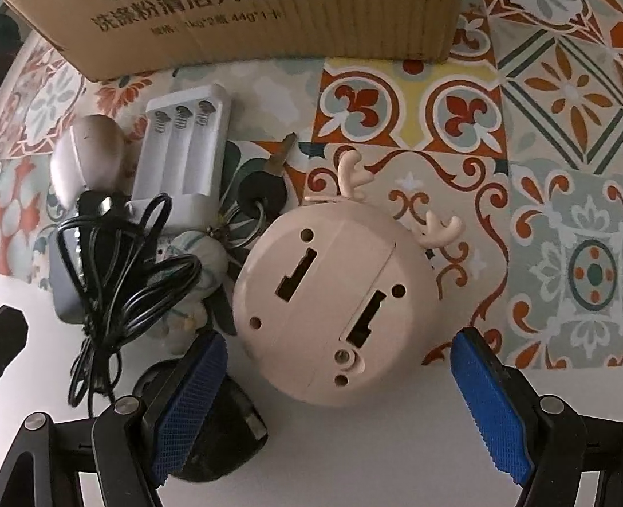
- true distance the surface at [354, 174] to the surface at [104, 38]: 161 millimetres
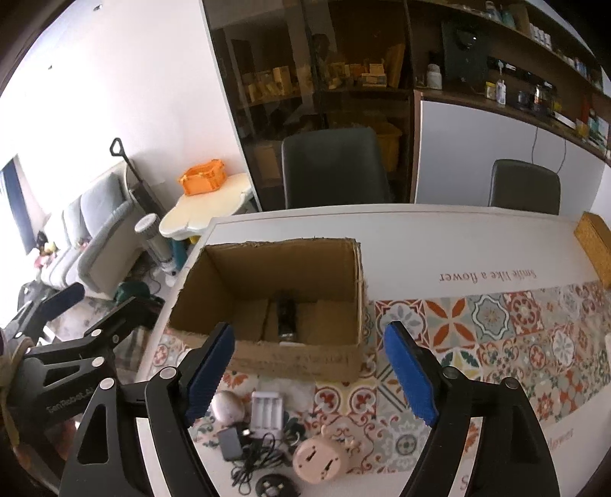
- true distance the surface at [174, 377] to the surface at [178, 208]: 1553 millimetres
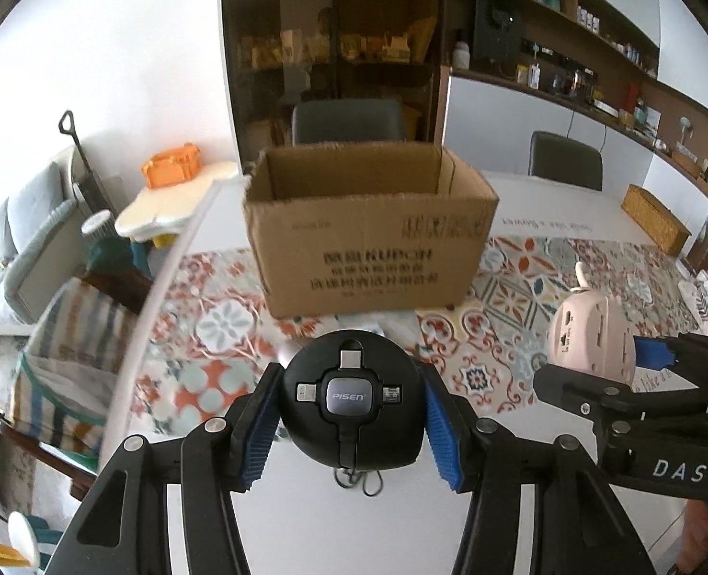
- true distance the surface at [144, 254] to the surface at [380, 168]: 1278 millimetres
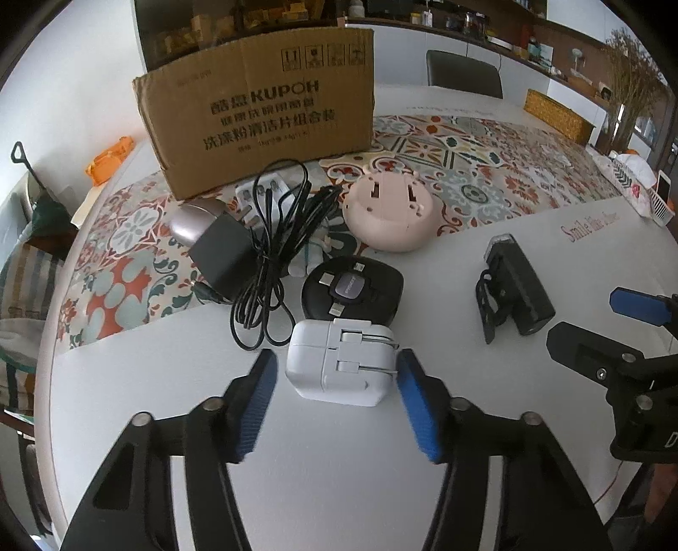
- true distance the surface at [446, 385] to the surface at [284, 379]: 91 millimetres
